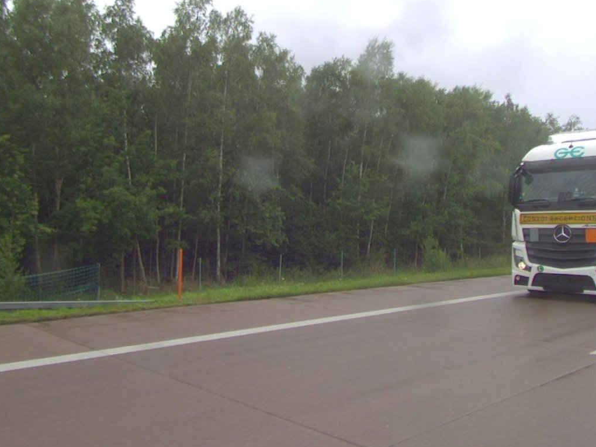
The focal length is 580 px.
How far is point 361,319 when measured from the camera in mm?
9814

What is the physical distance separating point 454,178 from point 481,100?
969 cm

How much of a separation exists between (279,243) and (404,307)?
20.1 m

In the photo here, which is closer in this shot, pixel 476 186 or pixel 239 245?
pixel 239 245

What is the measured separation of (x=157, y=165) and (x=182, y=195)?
299 cm

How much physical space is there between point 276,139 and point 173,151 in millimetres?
5568

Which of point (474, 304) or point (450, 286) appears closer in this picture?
point (474, 304)

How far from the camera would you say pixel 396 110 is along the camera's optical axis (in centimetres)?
3920

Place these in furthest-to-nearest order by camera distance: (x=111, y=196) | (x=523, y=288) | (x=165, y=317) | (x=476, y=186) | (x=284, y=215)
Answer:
(x=476, y=186) > (x=284, y=215) > (x=111, y=196) > (x=523, y=288) > (x=165, y=317)

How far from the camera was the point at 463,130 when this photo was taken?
41942 millimetres

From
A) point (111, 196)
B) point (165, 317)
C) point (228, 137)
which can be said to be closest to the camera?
point (165, 317)

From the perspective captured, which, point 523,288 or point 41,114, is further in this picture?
point 41,114

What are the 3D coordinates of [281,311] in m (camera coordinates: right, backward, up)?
(-0.32, -10.45, -1.52)

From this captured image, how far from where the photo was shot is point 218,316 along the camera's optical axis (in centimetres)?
973

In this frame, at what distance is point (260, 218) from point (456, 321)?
24.7m

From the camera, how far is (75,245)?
25.1 metres

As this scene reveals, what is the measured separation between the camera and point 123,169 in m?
26.3

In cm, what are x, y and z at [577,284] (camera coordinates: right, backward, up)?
(601, -1311, -128)

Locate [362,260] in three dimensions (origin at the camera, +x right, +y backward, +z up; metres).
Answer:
(4.13, -38.27, -2.36)

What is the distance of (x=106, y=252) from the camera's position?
31.9 metres

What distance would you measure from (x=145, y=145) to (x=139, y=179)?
262 centimetres

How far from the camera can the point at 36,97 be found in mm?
23231

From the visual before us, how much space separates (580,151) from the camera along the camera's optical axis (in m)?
13.3
